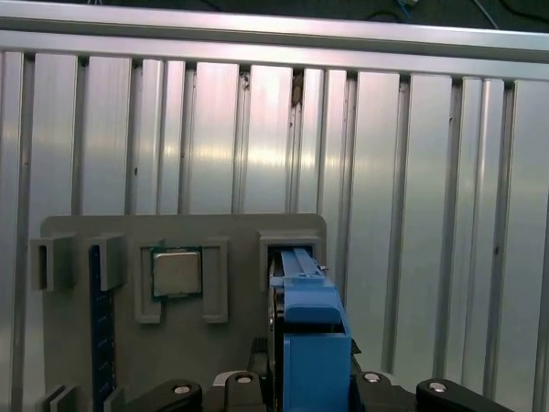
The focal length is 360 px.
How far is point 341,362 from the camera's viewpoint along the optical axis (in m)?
0.111

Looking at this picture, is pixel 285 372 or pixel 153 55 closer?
pixel 285 372

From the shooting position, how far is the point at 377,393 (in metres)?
0.101

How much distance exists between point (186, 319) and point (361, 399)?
0.619 ft

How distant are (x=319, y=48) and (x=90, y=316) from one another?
0.248 m

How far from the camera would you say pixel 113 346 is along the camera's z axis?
26.0 cm

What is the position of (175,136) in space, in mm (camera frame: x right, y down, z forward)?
(-74, -51, 272)

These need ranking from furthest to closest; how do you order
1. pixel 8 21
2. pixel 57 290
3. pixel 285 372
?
1. pixel 8 21
2. pixel 57 290
3. pixel 285 372

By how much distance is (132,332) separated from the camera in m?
0.263

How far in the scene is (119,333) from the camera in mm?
263

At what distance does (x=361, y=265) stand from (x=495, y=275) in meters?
0.105

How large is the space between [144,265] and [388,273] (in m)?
0.179

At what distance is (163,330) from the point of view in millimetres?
262

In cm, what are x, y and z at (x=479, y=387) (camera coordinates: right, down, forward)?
(15.7, 14.0, 27.1)

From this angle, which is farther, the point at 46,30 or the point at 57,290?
the point at 46,30

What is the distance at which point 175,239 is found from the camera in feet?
0.855

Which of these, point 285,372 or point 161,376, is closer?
point 285,372

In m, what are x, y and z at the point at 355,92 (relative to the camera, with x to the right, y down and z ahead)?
(0.061, -0.086, 0.275)

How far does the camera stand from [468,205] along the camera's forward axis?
27.3 centimetres

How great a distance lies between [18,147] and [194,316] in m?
0.181

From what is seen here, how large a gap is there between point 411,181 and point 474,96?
0.080 m

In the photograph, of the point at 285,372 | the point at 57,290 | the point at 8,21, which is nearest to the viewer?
the point at 285,372

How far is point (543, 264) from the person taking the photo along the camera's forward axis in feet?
0.895
